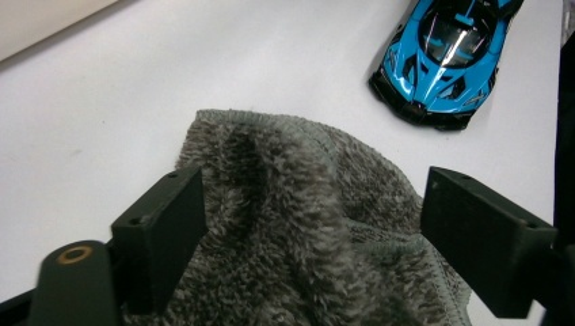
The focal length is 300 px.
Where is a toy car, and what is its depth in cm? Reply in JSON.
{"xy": [431, 79], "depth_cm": 17.6}
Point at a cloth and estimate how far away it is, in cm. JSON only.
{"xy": [313, 256], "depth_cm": 8.1}
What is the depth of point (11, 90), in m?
0.175
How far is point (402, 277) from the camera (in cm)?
11.5
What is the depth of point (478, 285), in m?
0.074
